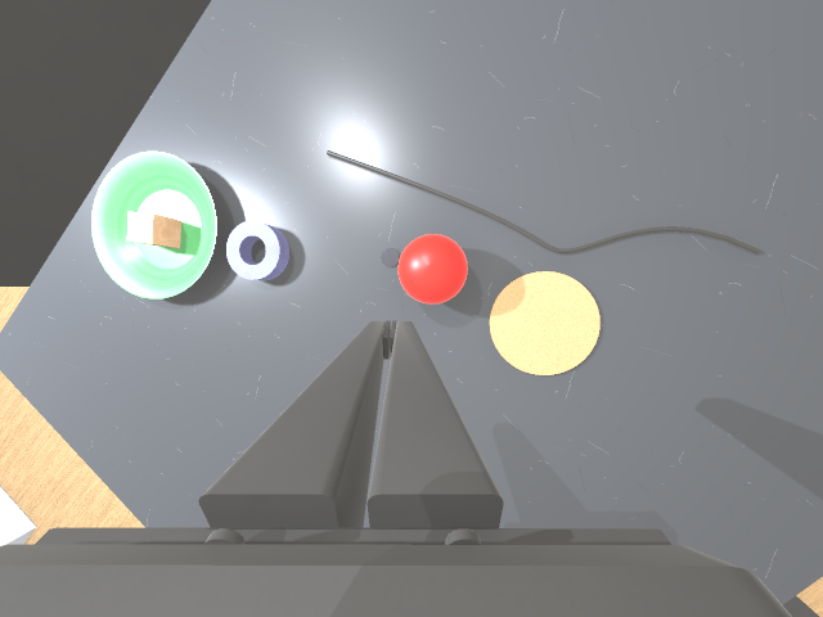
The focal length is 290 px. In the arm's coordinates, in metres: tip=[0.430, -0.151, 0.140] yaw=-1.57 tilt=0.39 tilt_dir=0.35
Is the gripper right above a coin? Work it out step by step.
Coin: at (390, 257)
Spot straight below the gripper: (427, 309)
Gap right in the picture ~ -0.040 m
Gap up in the picture ~ 0.055 m
Picture right, in the arm's axes = (cos(yaw), sin(yaw)) = (cos(-1.57), sin(-1.57)) = (0.001, -1.000)
Picture up, in the arm's axes = (-sin(yaw), cos(yaw)) = (1.000, 0.001)
Move = gap right * picture right + gap up * picture up = -0.040 * (0.001, -1.000) + 0.055 * (1.000, 0.001) = (0.055, 0.040) m
Target = tip + move = (0.430, -0.151) + (0.055, 0.040) = (0.485, -0.111) m
Distance to move = sqrt(0.055**2 + 0.040**2) = 0.068 m
Lined up (within 0.02 m)? 0.068 >= 0.02, so no
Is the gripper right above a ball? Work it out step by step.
Ball: at (432, 269)
Spot straight below the gripper: (427, 309)
Gap right in the picture ~ 0.011 m
Gap up in the picture ~ 0.037 m
Picture right, in the arm's axes = (cos(yaw), sin(yaw)) = (cos(-1.57), sin(-1.57)) = (0.001, -1.000)
Picture up, in the arm's axes = (-sin(yaw), cos(yaw)) = (1.000, 0.001)
Move = gap right * picture right + gap up * picture up = 0.011 * (0.001, -1.000) + 0.037 * (1.000, 0.001) = (0.037, -0.011) m
Target = tip + move = (0.430, -0.151) + (0.037, -0.011) = (0.467, -0.162) m
Distance to move = sqrt(0.037**2 + (-0.011)**2) = 0.039 m
Lined up (within 0.02 m)? 0.039 >= 0.02, so no
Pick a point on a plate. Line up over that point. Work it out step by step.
Plate: at (161, 196)
Spot straight below the gripper: (427, 309)
Gap right in the picture ~ -0.318 m
Gap up in the picture ~ 0.134 m
Picture right, in the arm's axes = (cos(yaw), sin(yaw)) = (cos(-1.57), sin(-1.57)) = (0.001, -1.000)
Picture up, in the arm's axes = (-sin(yaw), cos(yaw)) = (1.000, 0.001)
Move = gap right * picture right + gap up * picture up = -0.318 * (0.001, -1.000) + 0.134 * (1.000, 0.001) = (0.134, 0.318) m
Target = tip + move = (0.430, -0.151) + (0.134, 0.318) = (0.564, 0.167) m
Distance to move = sqrt(0.134**2 + 0.318**2) = 0.345 m
Lined up before moving (within 0.02 m)? 0.345 >= 0.02, so no
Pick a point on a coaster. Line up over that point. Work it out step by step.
Coaster: at (544, 323)
Spot straight below the gripper: (427, 309)
Gap right in the picture ~ 0.118 m
Gap up in the picture ~ -0.014 m
Picture right, in the arm's axes = (cos(yaw), sin(yaw)) = (cos(-1.57), sin(-1.57)) = (0.001, -1.000)
Picture up, in the arm's axes = (-sin(yaw), cos(yaw)) = (1.000, 0.001)
Move = gap right * picture right + gap up * picture up = 0.118 * (0.001, -1.000) + (-0.014) * (1.000, 0.001) = (-0.014, -0.118) m
Target = tip + move = (0.430, -0.151) + (-0.014, -0.118) = (0.416, -0.269) m
Distance to move = sqrt((-0.014)**2 + (-0.118)**2) = 0.119 m
Lined up before moving (within 0.02 m)? 0.119 >= 0.02, so no
